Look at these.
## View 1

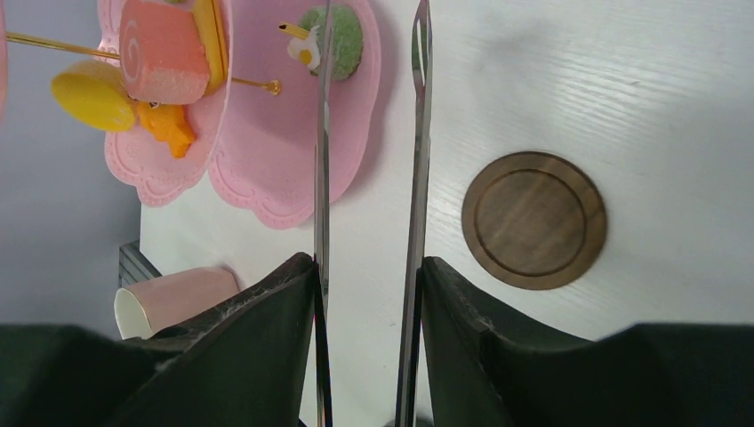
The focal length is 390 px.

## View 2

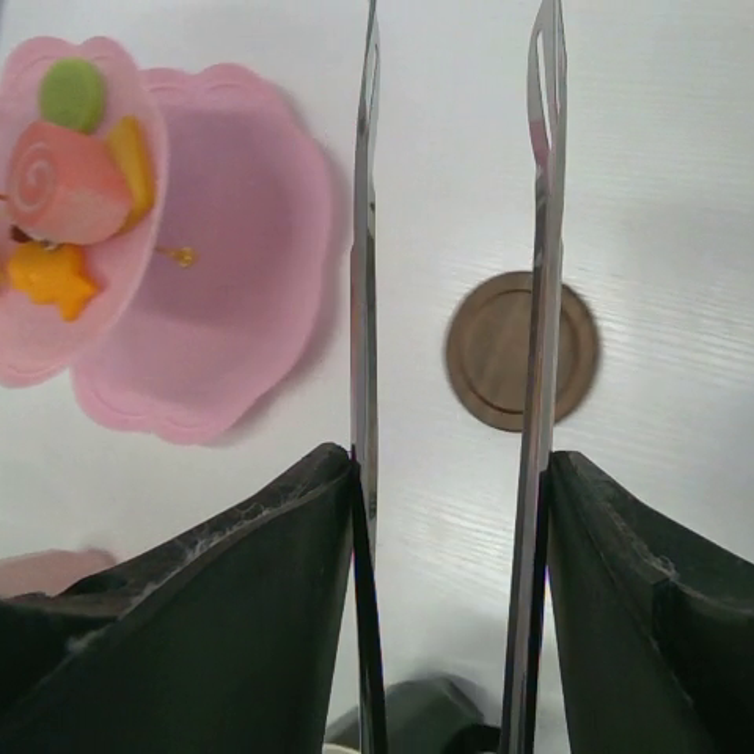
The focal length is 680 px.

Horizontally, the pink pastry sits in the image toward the left.
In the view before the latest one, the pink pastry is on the left.
